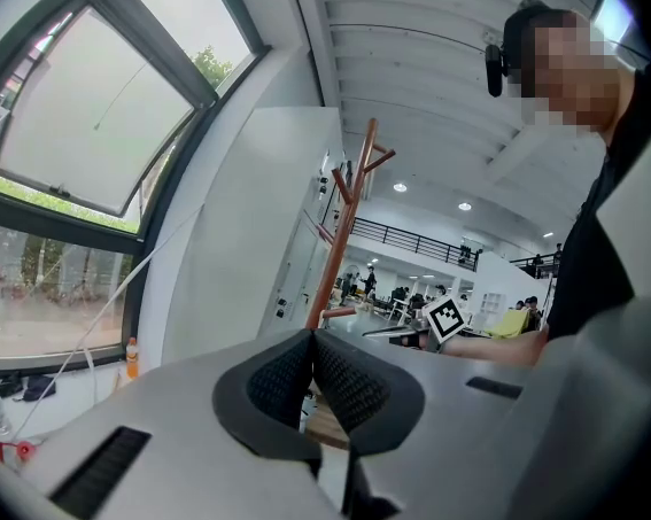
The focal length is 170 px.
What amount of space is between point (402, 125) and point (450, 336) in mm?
2251

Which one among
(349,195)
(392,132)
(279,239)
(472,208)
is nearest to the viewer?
(349,195)

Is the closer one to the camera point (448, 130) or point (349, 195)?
point (349, 195)

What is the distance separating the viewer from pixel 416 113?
1366mm

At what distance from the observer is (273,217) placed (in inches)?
21.21

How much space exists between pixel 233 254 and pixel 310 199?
33.4 centimetres

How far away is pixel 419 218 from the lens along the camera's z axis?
15.997ft

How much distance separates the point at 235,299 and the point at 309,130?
67.7 centimetres

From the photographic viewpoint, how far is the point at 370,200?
5.144 meters

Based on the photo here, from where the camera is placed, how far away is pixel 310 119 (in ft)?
1.862

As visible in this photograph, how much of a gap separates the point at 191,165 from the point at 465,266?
772.9cm

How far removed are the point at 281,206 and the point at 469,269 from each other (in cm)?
750.4

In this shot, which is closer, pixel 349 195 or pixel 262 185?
pixel 349 195

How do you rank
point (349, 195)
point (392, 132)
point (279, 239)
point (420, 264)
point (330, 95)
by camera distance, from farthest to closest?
point (420, 264), point (392, 132), point (330, 95), point (279, 239), point (349, 195)

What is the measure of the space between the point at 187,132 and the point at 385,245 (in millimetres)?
5721

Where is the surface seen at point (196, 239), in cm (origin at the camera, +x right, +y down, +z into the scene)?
(-51.1, -7.7, 58.3)

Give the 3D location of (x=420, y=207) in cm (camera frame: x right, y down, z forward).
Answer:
(274.3, -147.2, 452.6)

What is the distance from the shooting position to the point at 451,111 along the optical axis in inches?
46.10

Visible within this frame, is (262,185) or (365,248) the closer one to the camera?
(262,185)

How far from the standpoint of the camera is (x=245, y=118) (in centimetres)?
62.9

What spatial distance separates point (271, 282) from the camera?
20.28 inches

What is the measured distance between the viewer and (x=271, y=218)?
0.540 metres

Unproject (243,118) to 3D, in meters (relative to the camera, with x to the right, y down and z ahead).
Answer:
(-0.386, -0.683, 0.630)
